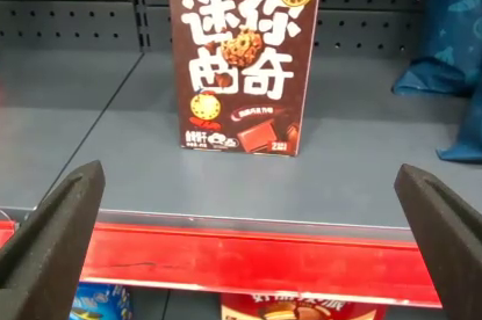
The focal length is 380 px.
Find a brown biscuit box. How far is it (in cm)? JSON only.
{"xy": [242, 19], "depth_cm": 23.9}
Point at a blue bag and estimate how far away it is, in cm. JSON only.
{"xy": [443, 72], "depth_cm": 37.5}
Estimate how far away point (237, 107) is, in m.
0.279
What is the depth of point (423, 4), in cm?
43.1
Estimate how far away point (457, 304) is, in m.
0.091
